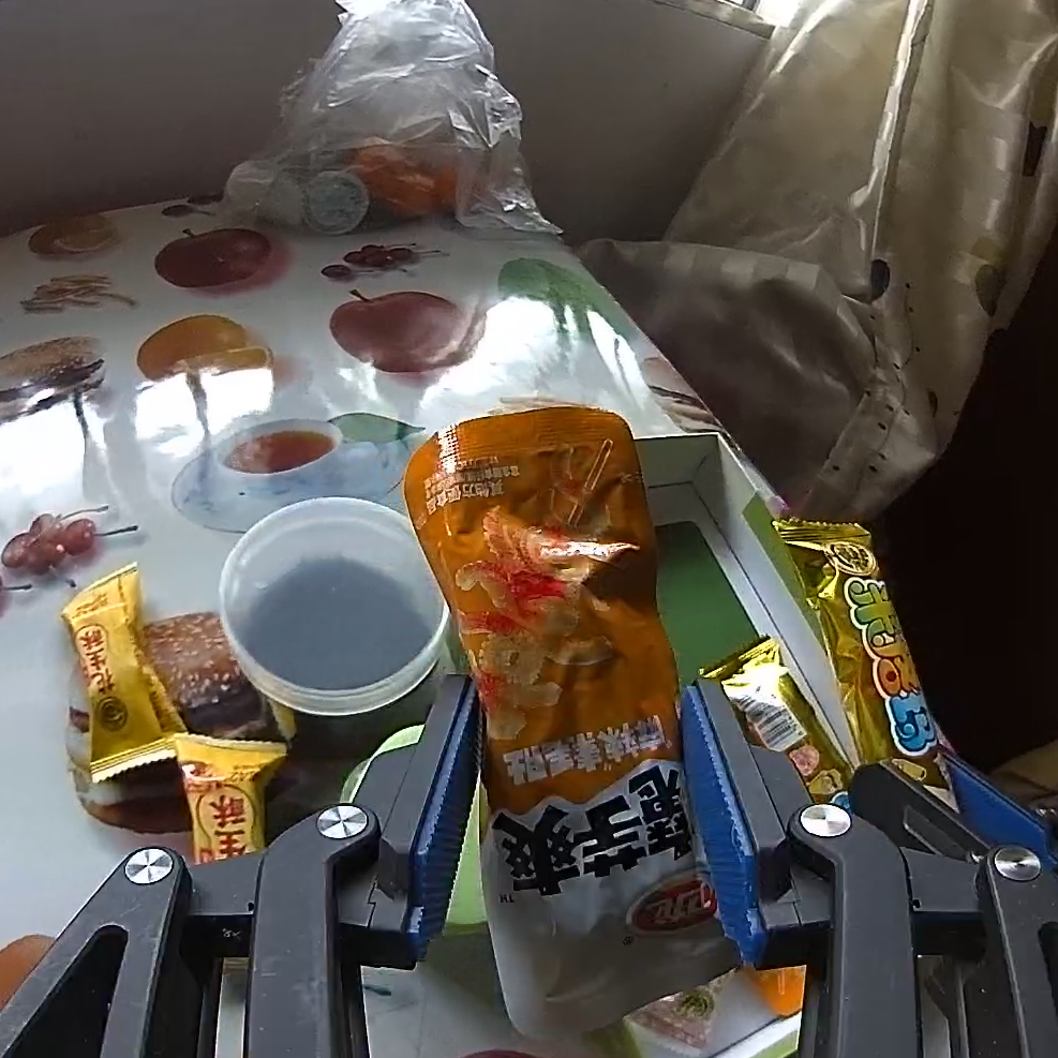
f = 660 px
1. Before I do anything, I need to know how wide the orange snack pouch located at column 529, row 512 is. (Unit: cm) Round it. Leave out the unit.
3
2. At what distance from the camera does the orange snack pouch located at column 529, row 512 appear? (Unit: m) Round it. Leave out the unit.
0.13
